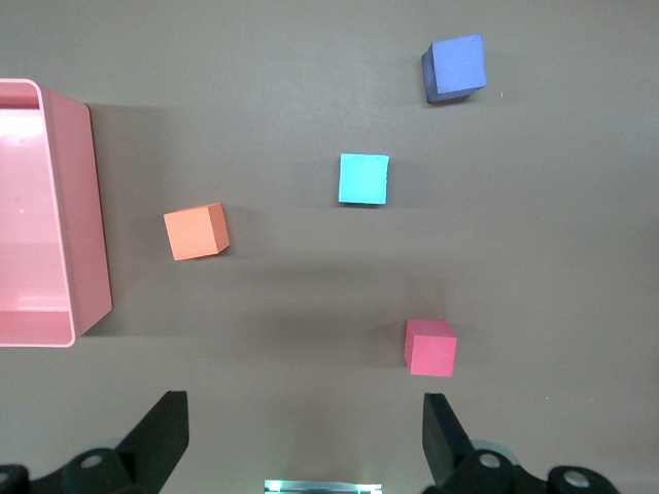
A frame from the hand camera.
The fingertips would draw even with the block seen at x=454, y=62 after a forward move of 12.8 inches.
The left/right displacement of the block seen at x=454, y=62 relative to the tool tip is 6.0 inches right.
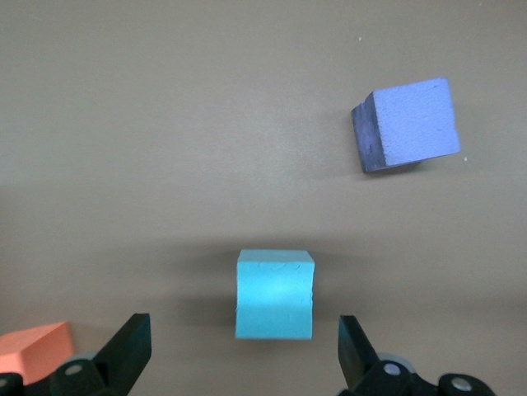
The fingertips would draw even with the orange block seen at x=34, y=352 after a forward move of 3.4 inches.
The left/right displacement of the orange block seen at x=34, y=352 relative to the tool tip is 7.0 inches left.
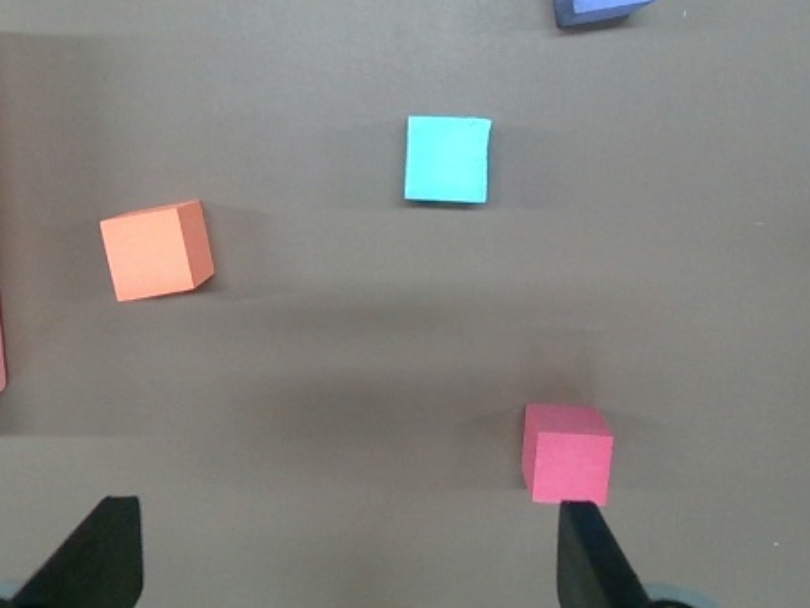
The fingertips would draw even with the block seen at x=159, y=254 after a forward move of 14.0 inches.
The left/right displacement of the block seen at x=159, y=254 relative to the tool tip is 6.5 inches left.
